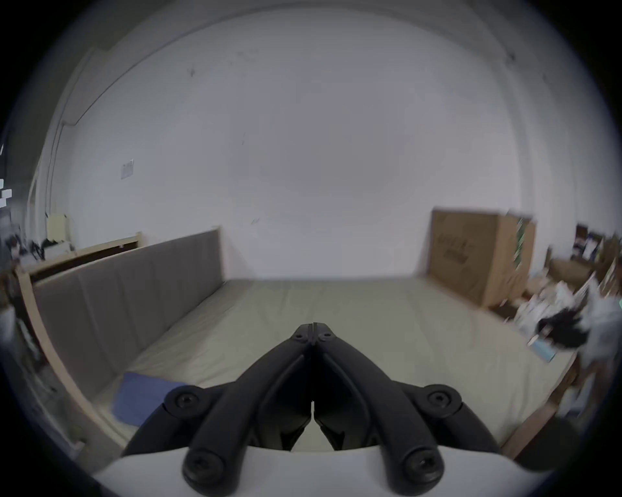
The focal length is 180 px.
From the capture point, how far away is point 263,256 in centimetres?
124.2

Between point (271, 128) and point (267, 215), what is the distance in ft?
1.998

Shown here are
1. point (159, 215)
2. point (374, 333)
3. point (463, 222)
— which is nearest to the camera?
point (374, 333)

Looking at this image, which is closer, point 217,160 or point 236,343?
point 236,343

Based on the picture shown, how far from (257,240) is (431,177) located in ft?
4.416

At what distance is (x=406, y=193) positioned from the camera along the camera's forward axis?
114.4 cm

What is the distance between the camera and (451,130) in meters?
0.998

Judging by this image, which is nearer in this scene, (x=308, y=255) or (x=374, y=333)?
(x=374, y=333)

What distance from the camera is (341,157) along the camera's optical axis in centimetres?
110.3

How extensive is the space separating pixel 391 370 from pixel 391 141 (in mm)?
1316

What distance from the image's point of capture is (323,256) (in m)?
1.239

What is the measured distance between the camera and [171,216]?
1172 mm

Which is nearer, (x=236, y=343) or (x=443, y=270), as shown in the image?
(x=236, y=343)

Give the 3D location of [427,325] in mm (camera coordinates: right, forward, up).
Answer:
(491, 638, -321)

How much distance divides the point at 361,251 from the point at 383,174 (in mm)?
549

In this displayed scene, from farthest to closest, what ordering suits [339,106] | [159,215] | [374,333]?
[159,215], [339,106], [374,333]

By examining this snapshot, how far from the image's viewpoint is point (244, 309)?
833mm

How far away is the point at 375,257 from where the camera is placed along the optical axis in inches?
48.78

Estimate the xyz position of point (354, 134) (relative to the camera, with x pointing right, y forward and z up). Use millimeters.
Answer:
(292, 1062, 772)

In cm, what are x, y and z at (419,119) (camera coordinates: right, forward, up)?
(81.2, 100.4, 97.5)

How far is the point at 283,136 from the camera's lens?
42.24 inches

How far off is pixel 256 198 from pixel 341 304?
84.9 centimetres

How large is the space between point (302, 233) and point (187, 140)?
3.845 ft
